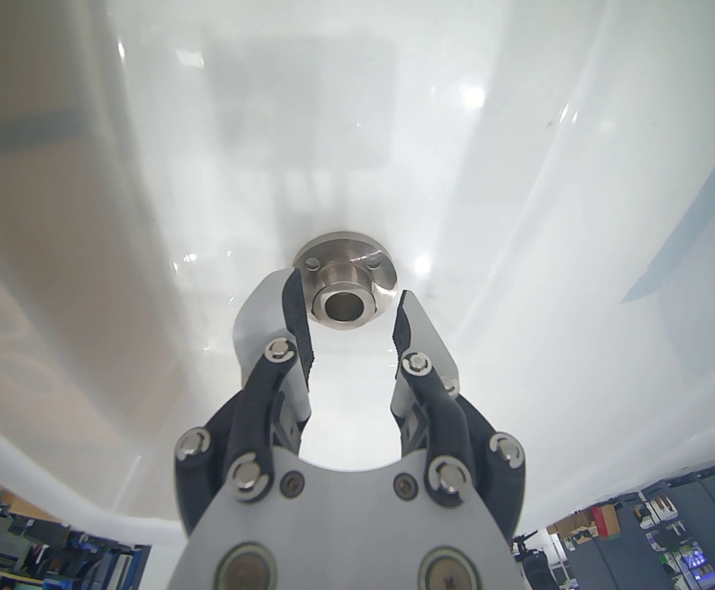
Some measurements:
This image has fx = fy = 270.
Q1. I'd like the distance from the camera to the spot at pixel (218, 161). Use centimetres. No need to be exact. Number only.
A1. 11

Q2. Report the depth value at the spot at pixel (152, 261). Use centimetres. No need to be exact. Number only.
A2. 12

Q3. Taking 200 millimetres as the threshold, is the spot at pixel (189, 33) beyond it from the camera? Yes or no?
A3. no

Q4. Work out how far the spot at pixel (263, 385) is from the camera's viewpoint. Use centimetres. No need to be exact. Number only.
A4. 8

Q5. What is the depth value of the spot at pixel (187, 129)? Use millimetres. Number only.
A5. 100

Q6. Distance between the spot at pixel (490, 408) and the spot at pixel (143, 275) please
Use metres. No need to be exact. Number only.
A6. 0.28

